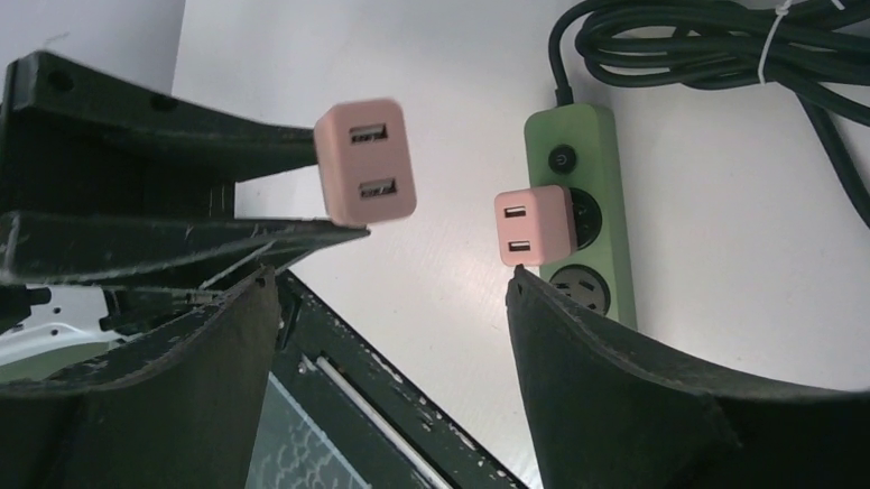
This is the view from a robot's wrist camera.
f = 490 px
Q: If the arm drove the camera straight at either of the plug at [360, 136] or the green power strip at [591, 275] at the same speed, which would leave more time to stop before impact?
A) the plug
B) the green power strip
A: B
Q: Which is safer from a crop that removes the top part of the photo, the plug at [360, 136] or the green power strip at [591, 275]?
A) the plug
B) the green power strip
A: B
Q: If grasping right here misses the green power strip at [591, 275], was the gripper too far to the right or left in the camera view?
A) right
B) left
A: B
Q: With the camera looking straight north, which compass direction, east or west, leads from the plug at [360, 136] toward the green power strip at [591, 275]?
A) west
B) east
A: B
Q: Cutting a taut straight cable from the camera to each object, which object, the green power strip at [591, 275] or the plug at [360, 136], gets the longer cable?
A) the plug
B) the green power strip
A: B
